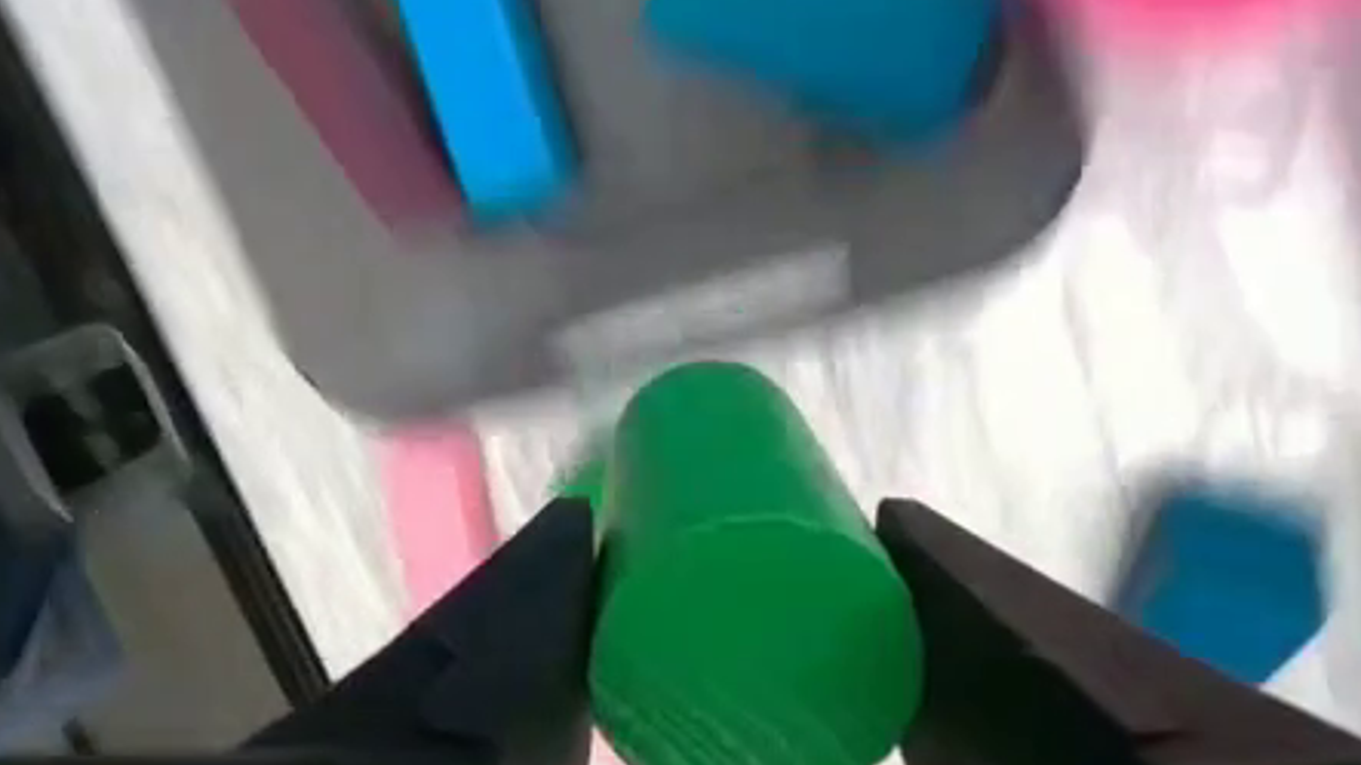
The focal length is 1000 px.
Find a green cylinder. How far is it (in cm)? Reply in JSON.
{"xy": [757, 677], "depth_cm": 8.1}
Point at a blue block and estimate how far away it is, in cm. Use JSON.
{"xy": [818, 7], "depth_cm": 17.3}
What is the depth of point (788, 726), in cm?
8.2
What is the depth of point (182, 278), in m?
0.296
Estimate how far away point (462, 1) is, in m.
0.209
